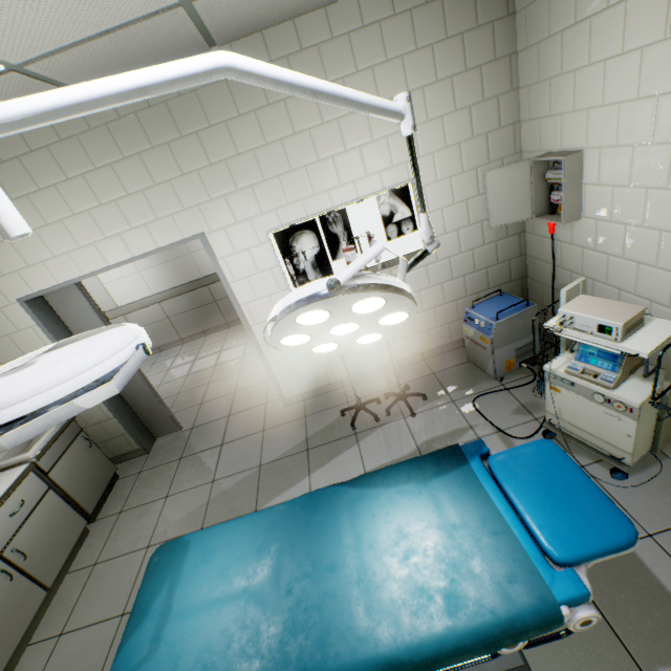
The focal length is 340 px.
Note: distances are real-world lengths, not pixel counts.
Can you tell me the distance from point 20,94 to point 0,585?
11.1ft

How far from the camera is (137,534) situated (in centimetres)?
308

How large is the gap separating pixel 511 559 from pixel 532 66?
3.39 metres

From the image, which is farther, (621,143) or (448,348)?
(448,348)

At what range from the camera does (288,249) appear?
312 centimetres

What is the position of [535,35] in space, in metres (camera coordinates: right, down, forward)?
(1.50, -2.25, 2.52)

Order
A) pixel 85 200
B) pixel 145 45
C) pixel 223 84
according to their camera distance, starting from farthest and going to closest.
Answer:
pixel 85 200
pixel 223 84
pixel 145 45

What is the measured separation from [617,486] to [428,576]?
1713 mm

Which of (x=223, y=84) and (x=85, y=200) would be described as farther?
(x=85, y=200)

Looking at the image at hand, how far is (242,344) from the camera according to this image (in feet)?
19.6

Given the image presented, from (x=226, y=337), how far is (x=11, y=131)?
5.89 meters

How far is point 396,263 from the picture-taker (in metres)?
3.30

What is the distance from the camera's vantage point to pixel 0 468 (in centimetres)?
293

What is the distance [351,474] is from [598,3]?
361 cm

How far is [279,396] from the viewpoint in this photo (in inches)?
167

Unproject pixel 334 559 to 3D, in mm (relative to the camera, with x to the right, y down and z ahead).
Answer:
(-2, 984, 1475)

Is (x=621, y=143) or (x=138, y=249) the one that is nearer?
(x=621, y=143)

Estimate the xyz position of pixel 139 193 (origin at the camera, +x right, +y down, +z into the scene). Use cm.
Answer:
(-167, -121, 286)

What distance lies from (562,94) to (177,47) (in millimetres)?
2743

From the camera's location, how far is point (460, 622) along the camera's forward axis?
1.17 m

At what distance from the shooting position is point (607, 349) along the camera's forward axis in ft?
6.07

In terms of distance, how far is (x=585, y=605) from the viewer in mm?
1158

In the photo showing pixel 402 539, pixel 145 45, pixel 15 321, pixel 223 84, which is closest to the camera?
pixel 402 539
